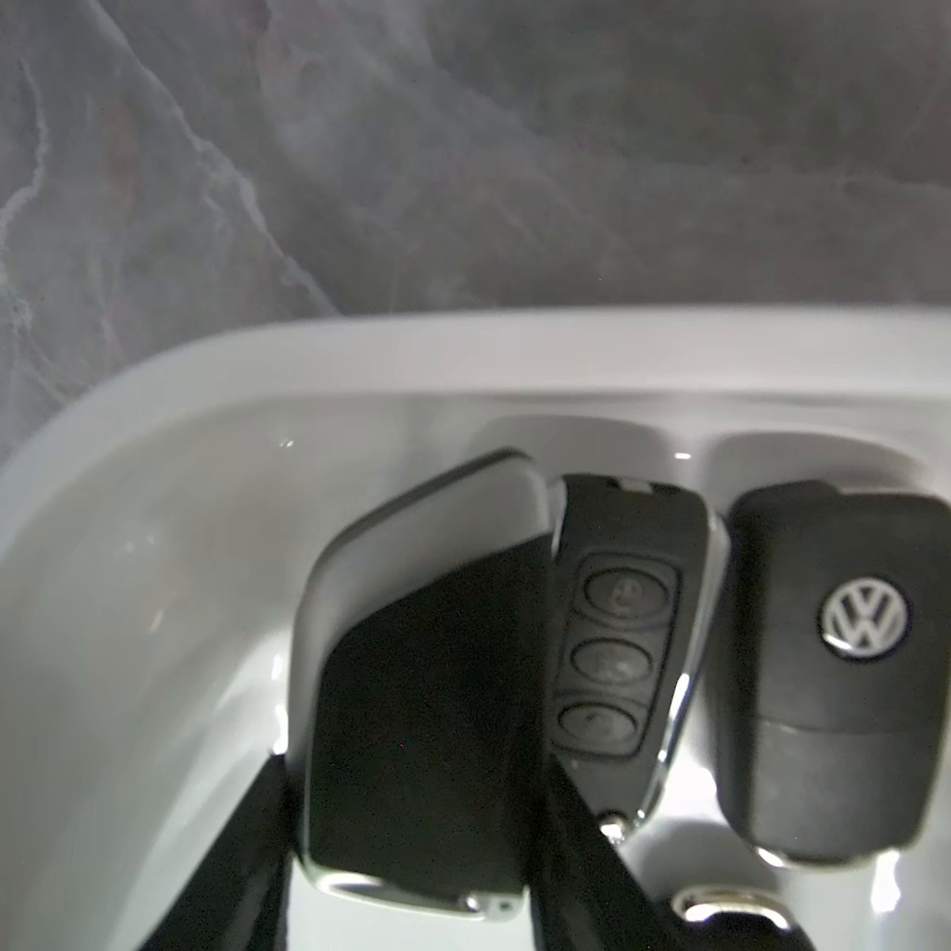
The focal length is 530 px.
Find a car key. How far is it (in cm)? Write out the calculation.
Pixel: (837, 655)
Edges: (807, 861), (853, 494)
Size in pixels = sqrt((853 - 807)**2 + (861 - 494)**2) = 370 px
Actual size ~ 6.2 cm
Depth = focal length * actual size / size in pixels = 530 * 6.2 / 370 = 8.9 cm
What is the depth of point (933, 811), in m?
0.111
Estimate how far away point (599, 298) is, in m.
0.104
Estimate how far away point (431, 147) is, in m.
0.104
